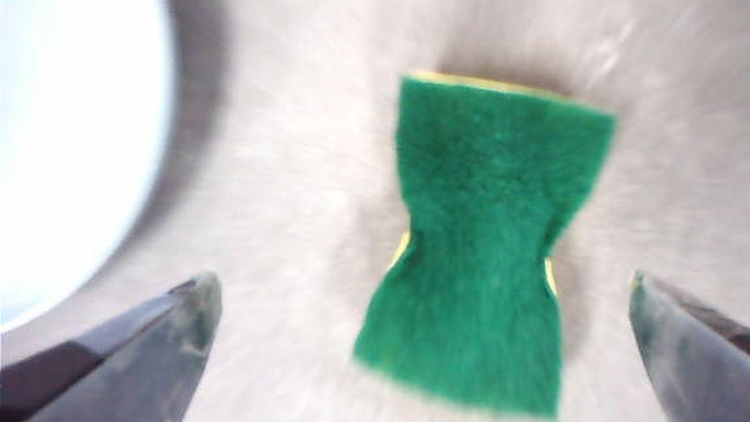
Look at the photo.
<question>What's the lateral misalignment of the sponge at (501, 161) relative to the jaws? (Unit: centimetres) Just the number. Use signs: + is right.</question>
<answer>2.1</answer>
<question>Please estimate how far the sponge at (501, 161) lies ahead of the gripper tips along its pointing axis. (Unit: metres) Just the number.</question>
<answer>0.046</answer>
